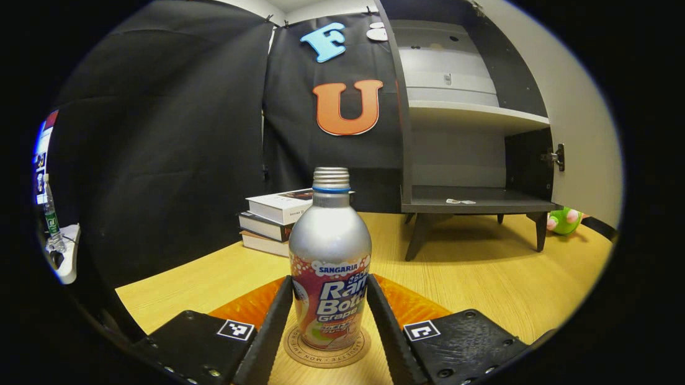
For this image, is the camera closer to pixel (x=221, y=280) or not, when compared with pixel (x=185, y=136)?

Yes.

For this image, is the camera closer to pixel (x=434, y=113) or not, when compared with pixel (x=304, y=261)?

No.

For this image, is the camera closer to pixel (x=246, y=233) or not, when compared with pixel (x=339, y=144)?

Yes.

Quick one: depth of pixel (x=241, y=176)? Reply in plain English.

Somewhere near 76.5 cm.

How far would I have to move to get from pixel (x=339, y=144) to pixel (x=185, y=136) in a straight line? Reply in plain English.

62.8 cm or so.

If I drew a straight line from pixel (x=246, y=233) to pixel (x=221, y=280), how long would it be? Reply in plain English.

Somewhere around 16.0 cm.

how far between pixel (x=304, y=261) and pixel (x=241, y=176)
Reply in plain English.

Straight line: 77.6 cm.

